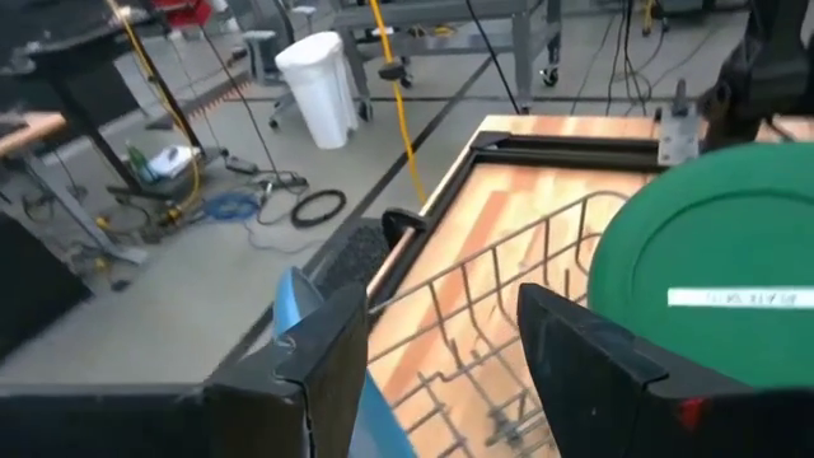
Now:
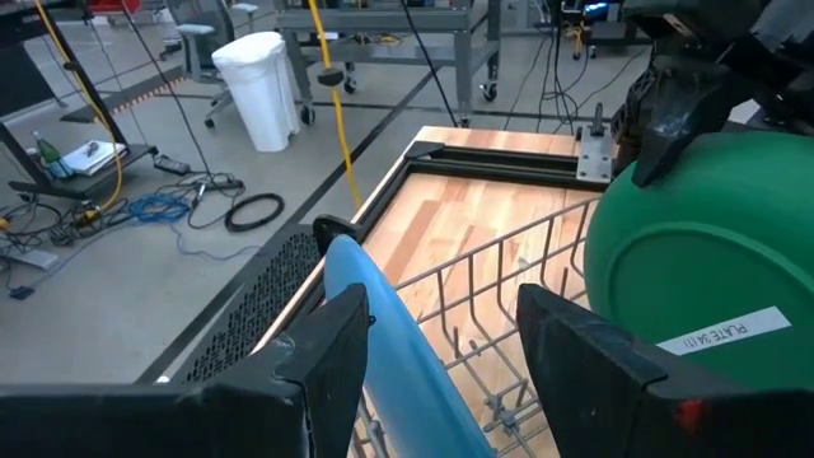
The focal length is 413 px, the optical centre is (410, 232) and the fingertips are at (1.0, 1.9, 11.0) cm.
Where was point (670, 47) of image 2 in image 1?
[786, 10]
